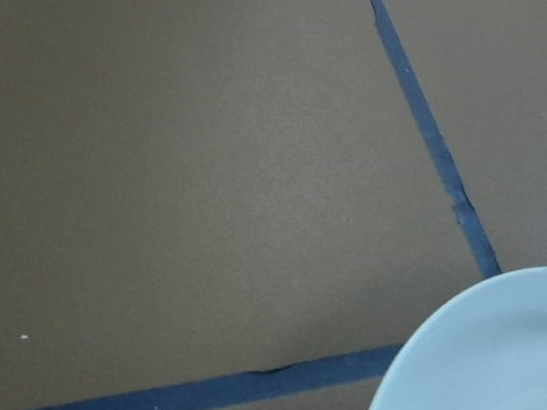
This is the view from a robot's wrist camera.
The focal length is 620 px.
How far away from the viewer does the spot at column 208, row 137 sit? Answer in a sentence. Seen from the camera, the spot at column 208, row 137 lies at a depth of 24.2 centimetres.
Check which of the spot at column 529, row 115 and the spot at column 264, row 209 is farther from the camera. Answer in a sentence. Of the spot at column 529, row 115 and the spot at column 264, row 209, the more distant from the viewpoint is the spot at column 529, row 115.
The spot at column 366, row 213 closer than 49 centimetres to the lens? yes
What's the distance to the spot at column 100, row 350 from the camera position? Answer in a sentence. In camera coordinates, the spot at column 100, row 350 has a depth of 18.9 centimetres.
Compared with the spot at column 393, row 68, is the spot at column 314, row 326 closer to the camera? yes
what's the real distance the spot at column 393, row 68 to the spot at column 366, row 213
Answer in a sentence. The distance from the spot at column 393, row 68 to the spot at column 366, row 213 is 8.3 centimetres.
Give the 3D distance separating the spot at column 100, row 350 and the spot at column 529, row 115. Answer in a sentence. The spot at column 100, row 350 and the spot at column 529, row 115 sit about 21.6 centimetres from each other.
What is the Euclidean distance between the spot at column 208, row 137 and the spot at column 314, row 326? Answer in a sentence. A string stretched from the spot at column 208, row 137 to the spot at column 314, row 326 would measure 8.5 centimetres.
